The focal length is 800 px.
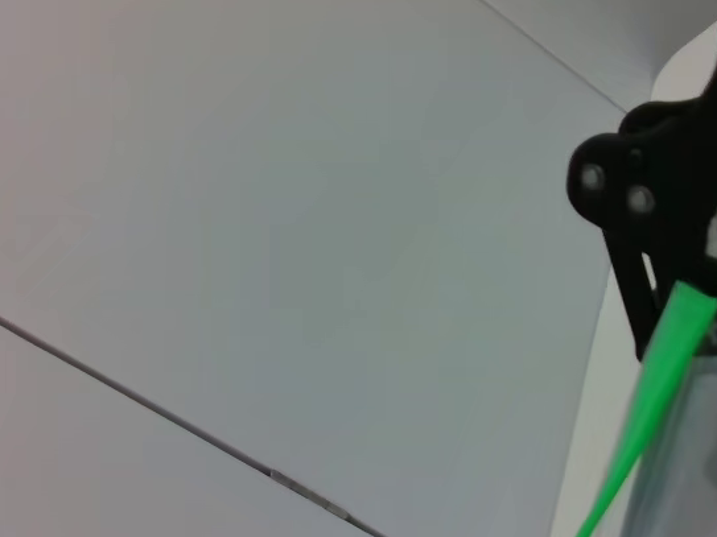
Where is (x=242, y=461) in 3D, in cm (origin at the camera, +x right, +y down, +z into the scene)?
(-5.6, 9.3, 38.6)

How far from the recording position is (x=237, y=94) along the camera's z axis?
0.429 m

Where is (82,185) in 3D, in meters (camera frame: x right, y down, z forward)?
(-0.133, -0.040, 0.389)

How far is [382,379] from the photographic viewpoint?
1.387 feet

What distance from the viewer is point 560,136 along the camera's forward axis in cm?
50.2

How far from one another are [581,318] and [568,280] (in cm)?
2.4

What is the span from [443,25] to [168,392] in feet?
0.889

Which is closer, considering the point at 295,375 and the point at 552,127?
the point at 295,375

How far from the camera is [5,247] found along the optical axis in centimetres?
37.0

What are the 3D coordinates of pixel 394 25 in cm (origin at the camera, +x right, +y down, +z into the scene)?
(2.1, -14.2, 47.6)

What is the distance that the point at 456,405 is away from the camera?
0.435 m

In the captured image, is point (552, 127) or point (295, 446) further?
point (552, 127)

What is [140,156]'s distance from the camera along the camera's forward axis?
1.320 feet

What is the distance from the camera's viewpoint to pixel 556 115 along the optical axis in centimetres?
50.4

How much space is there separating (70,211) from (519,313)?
0.248 metres

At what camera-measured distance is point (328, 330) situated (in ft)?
1.370

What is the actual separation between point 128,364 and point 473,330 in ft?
0.614

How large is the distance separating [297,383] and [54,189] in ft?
0.493

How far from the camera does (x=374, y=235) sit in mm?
440

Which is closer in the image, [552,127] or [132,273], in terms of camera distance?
[132,273]

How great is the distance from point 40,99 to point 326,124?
14.6cm
